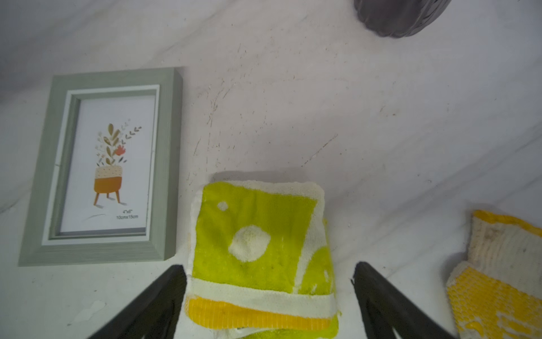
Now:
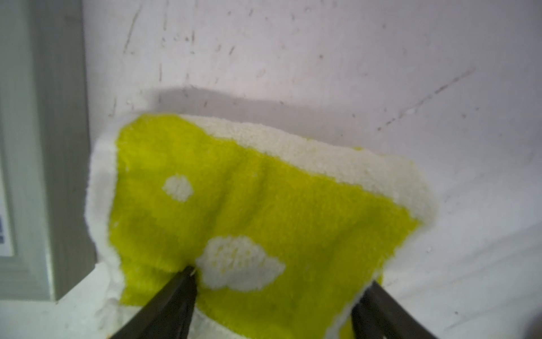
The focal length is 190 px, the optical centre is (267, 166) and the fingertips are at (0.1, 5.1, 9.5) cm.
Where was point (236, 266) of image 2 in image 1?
[251, 239]
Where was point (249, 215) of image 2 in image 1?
[252, 215]
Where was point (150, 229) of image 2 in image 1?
[210, 224]
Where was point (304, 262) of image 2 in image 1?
[277, 232]
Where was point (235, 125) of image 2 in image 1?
[243, 181]
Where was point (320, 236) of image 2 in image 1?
[281, 219]
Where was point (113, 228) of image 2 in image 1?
[197, 223]
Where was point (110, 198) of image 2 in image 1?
[198, 211]
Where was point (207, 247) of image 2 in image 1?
[238, 231]
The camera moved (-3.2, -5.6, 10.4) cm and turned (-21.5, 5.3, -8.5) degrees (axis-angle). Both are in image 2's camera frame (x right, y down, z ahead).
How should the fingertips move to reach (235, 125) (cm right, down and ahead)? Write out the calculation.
Same point in image 1: (243, 181)
Lens distortion: small, but non-square pixels can throw off triangulation
Estimated depth ≈ 8.4 cm
Right of the camera = (x - centre x) × depth / focal length = (235 - 267) × 8.4 / 190 = -1.4 cm
Down from the camera = (y - centre y) × depth / focal length = (125 - 166) × 8.4 / 190 = -1.8 cm
Offset = (right, down, depth) - fingertips = (-1.4, -1.8, 8.4) - (0.1, 5.1, 9.5) = (-1.5, -6.9, -1.1) cm
Between the fingers? no
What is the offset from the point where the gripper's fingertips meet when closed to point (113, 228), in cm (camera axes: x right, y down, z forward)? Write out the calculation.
Same point in image 1: (197, 223)
Lens distortion: small
Without the rotation = (197, 223) rotated by (21.5, -5.3, 8.5) degrees = (176, 139)
Shift in y = 139 - 228 = -89 px
Pixels from centre = 139 - 166 = -27 px
Depth = (focal length × move down - pixels from centre × move ahead) / shift = (190 × (-5.6) - (-27) × 10.4) / (-89) = (-1064 - (-280.8)) / (-89) = -783.2 / (-89) = 8.8 cm
Right of the camera ≈ -7.1 cm
Down from the camera ≈ 2.7 cm
Offset = (right, down, depth) - fingertips = (-7.1, 2.7, 8.8) - (0.1, 5.1, 9.5) = (-7.2, -2.4, -0.7) cm
Between the fingers? no
